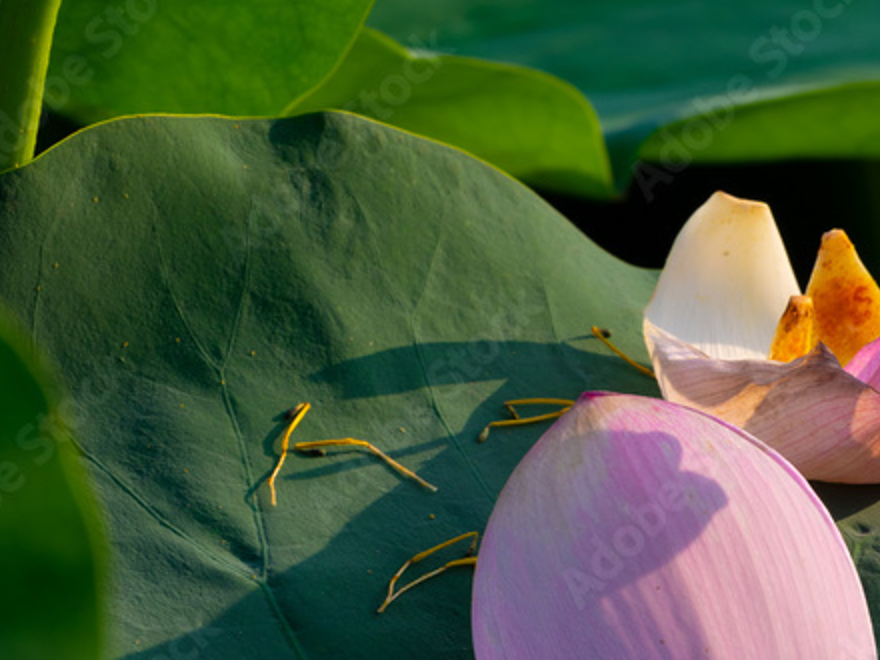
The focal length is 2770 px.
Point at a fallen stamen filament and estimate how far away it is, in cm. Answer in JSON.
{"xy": [371, 449], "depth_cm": 53.6}
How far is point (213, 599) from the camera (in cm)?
50.0
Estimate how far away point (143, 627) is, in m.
0.492
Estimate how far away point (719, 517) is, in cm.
48.6
